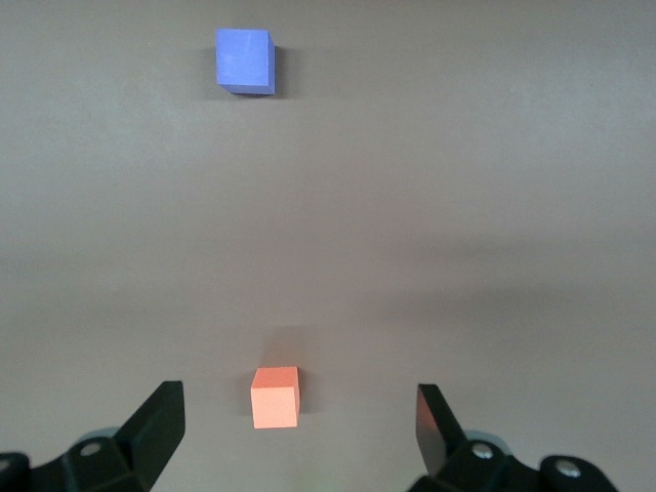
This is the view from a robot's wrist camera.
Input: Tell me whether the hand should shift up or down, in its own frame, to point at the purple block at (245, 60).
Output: up
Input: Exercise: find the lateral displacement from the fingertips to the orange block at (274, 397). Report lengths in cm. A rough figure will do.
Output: left: 6
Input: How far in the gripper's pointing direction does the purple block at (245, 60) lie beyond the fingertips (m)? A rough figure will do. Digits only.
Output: 0.32
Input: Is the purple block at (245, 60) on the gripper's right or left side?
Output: left
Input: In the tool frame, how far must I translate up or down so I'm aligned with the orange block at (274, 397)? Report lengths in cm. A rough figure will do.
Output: down: 19
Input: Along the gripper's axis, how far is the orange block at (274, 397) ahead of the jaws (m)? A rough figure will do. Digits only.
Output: 0.36
